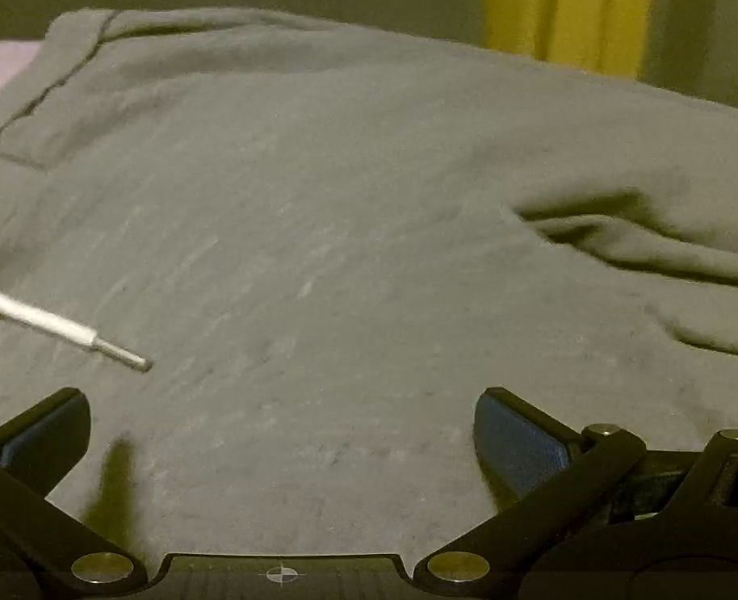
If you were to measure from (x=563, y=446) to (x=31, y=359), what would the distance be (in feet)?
0.593

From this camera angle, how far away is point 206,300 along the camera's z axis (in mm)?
214

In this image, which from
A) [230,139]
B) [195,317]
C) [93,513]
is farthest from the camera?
[230,139]

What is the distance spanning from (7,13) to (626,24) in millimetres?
1431

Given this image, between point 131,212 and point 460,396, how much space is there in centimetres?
15.8

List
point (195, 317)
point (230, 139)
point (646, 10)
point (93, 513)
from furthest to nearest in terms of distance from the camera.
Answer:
point (646, 10) > point (230, 139) > point (195, 317) > point (93, 513)

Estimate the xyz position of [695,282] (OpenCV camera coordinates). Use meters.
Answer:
(0.150, -0.005, 0.249)

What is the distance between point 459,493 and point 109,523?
0.101 m

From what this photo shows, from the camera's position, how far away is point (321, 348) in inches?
7.94

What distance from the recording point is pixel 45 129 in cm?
28.9

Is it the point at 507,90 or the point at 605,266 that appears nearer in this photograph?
the point at 605,266

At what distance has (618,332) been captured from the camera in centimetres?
20.7

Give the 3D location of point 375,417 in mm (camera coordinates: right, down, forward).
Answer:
(3, 36, 185)

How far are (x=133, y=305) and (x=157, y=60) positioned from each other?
0.685 ft

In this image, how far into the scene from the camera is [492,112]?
0.303 m

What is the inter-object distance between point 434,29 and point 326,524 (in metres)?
1.034

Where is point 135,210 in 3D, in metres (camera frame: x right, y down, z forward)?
(-0.101, -0.038, 0.247)

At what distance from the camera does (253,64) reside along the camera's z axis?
348 millimetres

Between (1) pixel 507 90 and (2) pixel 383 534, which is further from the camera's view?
(1) pixel 507 90

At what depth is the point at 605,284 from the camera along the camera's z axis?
223 mm

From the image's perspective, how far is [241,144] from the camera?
277 millimetres

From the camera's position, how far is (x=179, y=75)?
0.341 meters

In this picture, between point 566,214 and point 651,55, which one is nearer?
point 566,214
